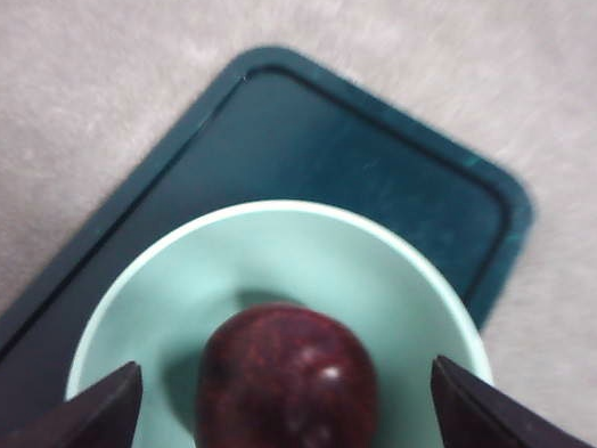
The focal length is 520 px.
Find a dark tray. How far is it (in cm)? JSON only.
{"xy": [315, 135], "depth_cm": 24.9}
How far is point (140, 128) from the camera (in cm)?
24.7
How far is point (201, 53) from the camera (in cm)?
26.5
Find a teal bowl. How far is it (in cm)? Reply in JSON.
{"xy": [394, 295], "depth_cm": 18.7}
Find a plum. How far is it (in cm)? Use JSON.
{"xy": [288, 404], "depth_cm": 14.6}
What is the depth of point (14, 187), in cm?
23.2
